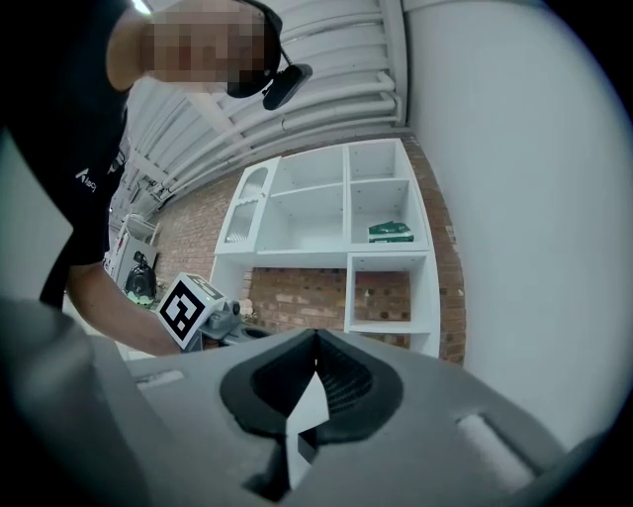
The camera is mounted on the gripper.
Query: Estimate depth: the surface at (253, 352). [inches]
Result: 2.6
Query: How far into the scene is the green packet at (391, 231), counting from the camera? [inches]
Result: 20.5
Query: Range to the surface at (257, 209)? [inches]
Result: 29.0
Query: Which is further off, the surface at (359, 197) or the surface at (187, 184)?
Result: surface at (187, 184)
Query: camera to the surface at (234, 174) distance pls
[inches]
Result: 66.1
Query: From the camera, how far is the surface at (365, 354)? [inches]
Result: 2.6
